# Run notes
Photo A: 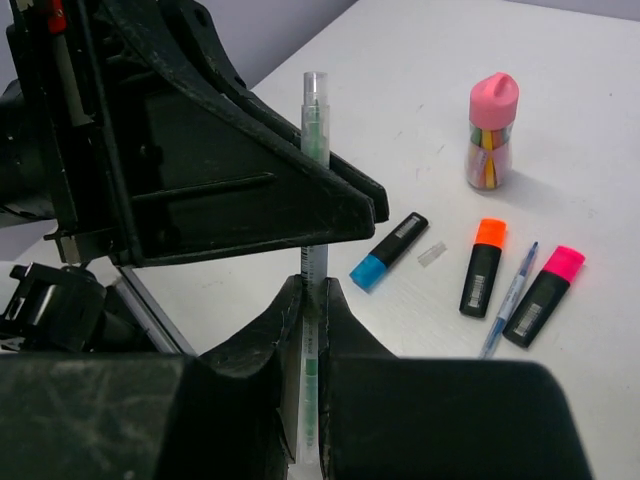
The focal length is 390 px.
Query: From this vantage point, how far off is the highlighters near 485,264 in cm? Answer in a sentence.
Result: The highlighters near 485,264 sit about 38 cm away.
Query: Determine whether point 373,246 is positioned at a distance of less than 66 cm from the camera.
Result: Yes
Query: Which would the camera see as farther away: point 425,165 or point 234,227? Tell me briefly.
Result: Looks like point 425,165.
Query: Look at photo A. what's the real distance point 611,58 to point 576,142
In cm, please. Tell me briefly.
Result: Just about 16 cm.
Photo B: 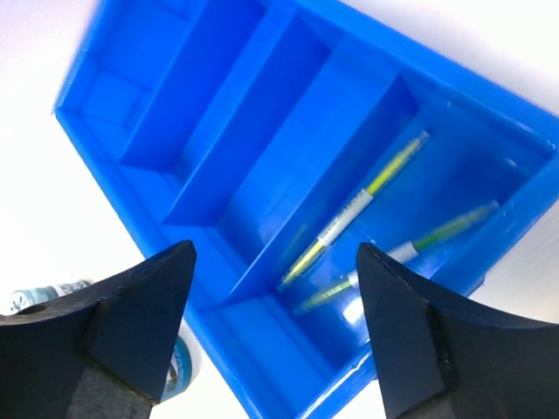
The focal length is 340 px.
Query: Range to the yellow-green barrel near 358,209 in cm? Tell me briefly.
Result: 23 cm or so.
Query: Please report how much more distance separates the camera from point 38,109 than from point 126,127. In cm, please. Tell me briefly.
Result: Close to 12 cm.
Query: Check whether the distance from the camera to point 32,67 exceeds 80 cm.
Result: No
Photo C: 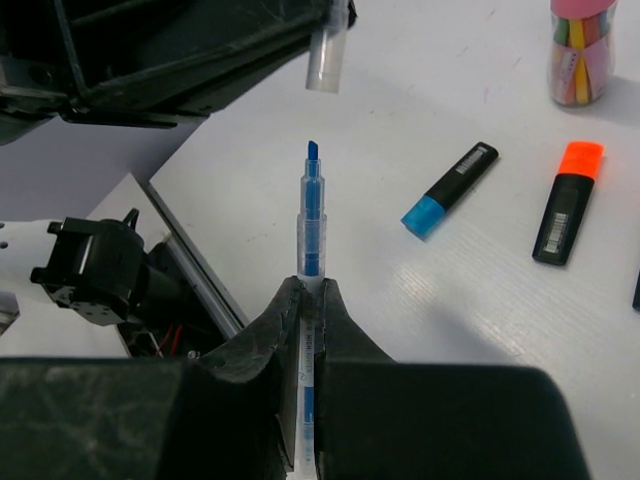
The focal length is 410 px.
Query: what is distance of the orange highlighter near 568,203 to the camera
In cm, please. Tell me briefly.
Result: Close to 30 cm.
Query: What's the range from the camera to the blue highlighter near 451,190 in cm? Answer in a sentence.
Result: The camera is 36 cm from the blue highlighter near 451,190.
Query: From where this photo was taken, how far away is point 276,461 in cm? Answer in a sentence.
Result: It's about 7 cm away.
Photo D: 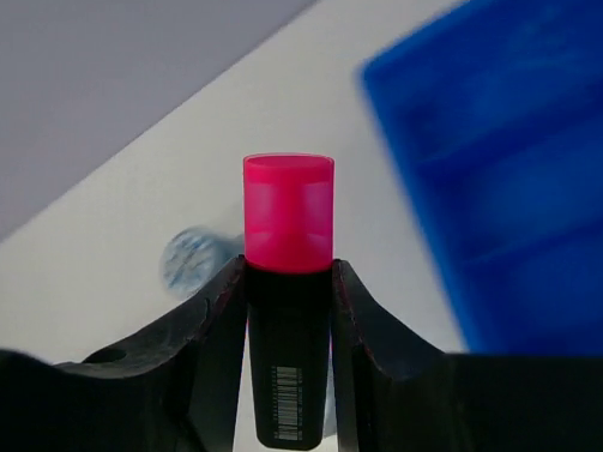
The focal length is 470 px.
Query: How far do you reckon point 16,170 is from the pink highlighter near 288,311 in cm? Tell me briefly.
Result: About 61 cm apart.
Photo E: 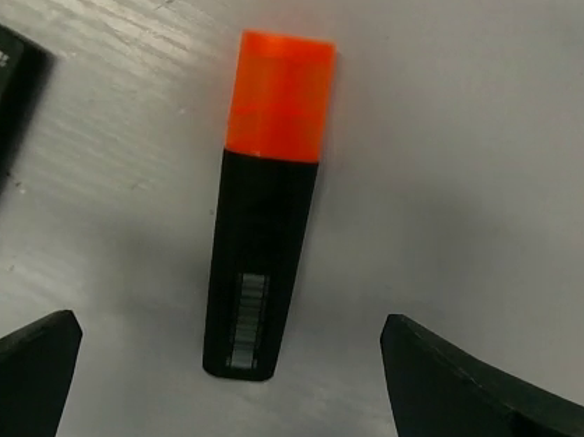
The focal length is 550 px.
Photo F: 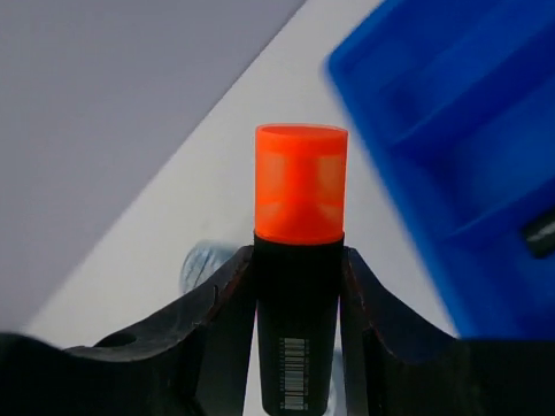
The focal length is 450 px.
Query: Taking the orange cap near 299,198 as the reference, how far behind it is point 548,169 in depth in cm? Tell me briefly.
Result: 17 cm, approximately.
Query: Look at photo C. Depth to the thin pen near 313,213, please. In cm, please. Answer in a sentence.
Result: I'd say 13 cm.
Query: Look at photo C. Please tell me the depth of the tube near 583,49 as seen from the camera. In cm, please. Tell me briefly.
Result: Depth: 30 cm.
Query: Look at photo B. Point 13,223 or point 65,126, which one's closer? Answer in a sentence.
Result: Point 65,126 is nearer.
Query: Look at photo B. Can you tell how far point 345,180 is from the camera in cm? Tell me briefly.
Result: Around 22 cm.
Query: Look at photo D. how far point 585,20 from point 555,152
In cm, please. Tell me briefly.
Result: Estimated: 11 cm.
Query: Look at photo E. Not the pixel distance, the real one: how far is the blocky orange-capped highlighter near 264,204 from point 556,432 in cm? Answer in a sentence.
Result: The distance is about 10 cm.
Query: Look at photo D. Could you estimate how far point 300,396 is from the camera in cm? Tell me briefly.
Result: Depth: 15 cm.
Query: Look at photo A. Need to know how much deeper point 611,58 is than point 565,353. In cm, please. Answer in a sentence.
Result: The gap is 17 cm.
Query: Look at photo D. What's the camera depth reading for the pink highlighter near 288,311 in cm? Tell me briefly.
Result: 14 cm from the camera.
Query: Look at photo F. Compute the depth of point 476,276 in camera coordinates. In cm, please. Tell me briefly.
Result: 28 cm.
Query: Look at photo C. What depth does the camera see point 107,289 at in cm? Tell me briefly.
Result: 36 cm or so.
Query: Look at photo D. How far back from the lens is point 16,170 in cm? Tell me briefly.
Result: Maybe 62 cm.
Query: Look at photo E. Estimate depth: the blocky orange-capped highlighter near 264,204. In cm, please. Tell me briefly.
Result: Looks like 16 cm.
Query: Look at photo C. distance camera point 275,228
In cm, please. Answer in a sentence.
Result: I'd estimate 46 cm.
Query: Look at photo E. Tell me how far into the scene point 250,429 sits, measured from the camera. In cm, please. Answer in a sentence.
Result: Point 250,429 sits about 19 cm away.
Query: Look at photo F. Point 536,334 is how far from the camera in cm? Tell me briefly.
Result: Depth: 28 cm.
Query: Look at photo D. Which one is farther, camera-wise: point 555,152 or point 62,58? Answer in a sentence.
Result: Point 62,58 is farther.
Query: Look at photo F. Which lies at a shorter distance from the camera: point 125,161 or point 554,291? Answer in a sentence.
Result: It's point 554,291.
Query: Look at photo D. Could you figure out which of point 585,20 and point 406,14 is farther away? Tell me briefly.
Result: Farther: point 406,14
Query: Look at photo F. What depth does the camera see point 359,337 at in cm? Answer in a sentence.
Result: It's about 8 cm away.
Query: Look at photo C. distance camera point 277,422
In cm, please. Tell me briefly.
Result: Maybe 6 cm.
